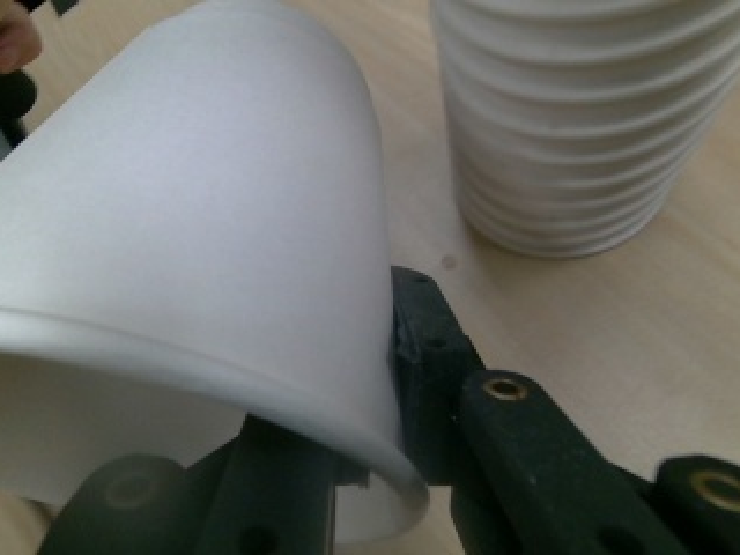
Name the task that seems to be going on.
Picking up or moving a paper cup.
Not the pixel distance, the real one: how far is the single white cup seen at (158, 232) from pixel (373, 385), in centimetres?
3.9 cm
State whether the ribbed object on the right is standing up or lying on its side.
It is standing up.
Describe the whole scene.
A black gripper holds the rim of a smooth white cup, which is tilted over, above a pale wood-look surface. A white ribbed cup or stack of cups stands at the upper right. Part of a person's hand or fingers shows at the upper left edge.
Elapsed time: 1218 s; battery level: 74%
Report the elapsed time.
The elapsed time is 1218 s.
